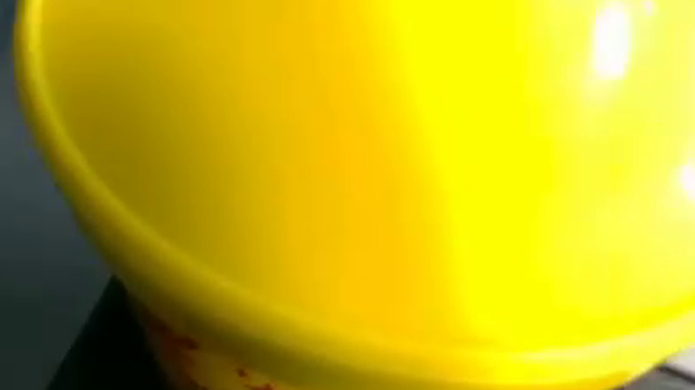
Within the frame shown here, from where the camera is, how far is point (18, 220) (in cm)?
25.1

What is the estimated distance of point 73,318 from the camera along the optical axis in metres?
0.233

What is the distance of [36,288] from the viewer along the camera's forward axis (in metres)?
0.235

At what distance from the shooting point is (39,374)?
216 millimetres

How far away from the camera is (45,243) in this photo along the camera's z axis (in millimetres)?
248
